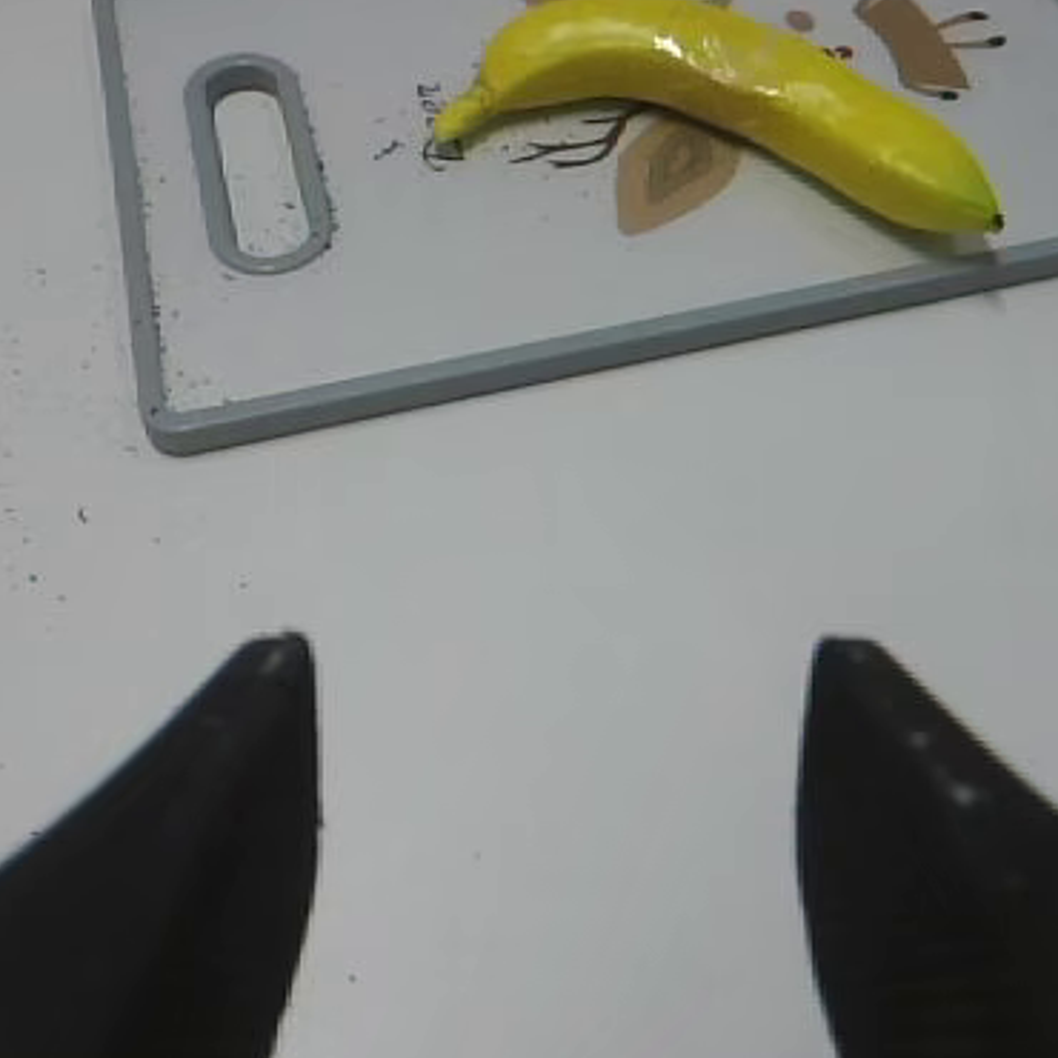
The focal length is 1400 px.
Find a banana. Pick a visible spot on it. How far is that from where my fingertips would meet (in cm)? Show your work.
Where the fingertips would meet: pixel (559, 750), depth ≈ 12.0 cm
Banana: pixel (750, 81), depth ≈ 44.7 cm
Ahead = object depth - fingertip depth = 44.7 - 12.0 = 32.7 cm
Right of the fingertips ≈ 6.7 cm
Down from the fingertips ≈ -12.5 cm
Straight-line distance = √(ahead² + right² + down²) = √(32.7² + 6.7² + (-12.5)²) = 35.6 cm
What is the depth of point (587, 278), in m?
0.429
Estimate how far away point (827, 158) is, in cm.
43.8
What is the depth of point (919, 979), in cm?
8.9
